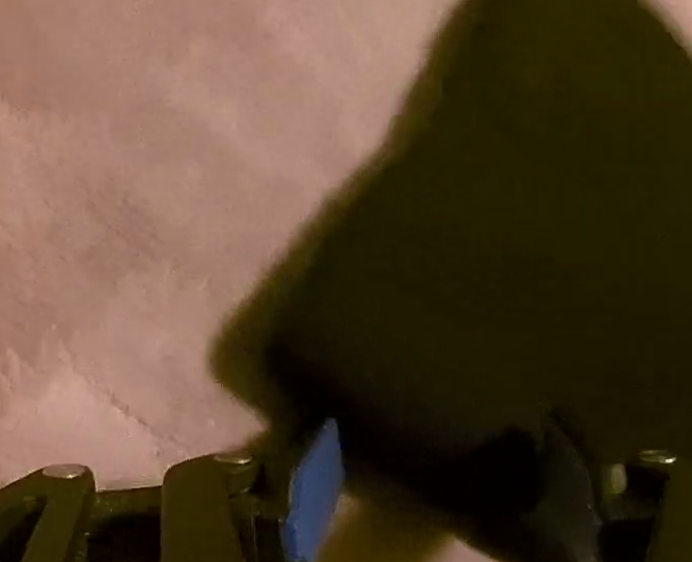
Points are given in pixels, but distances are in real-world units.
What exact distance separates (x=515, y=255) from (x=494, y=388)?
0.039 metres

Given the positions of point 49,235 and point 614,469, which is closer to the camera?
point 614,469

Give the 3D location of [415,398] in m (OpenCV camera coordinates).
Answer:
(0.014, 0.024, 0.157)

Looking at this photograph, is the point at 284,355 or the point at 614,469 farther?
the point at 284,355

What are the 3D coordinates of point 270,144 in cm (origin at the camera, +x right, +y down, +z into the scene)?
(-1.8, -3.2, 18.0)

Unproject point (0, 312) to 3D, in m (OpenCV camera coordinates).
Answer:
(-0.063, 0.006, 0.132)

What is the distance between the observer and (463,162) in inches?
7.81

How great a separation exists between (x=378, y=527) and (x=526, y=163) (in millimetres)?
107

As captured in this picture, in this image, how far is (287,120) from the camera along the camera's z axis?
186mm

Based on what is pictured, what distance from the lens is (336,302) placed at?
0.164 metres

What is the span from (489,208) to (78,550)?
0.139m

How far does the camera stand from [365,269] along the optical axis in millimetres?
172

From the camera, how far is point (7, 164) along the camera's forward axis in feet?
0.462

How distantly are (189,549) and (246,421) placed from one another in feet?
0.239

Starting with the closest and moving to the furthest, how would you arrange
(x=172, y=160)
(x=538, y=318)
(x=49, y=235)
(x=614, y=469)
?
(x=614, y=469) → (x=49, y=235) → (x=172, y=160) → (x=538, y=318)

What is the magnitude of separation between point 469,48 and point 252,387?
0.130 meters

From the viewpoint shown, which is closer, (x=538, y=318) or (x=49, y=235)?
(x=49, y=235)

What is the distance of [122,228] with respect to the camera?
0.152 m

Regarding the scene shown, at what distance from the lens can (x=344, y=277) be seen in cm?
16.9

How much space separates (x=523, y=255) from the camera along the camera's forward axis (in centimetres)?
19.1

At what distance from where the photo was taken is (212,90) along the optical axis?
176mm

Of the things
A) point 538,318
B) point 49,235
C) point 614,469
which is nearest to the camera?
point 614,469

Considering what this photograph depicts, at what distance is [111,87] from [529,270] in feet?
0.356
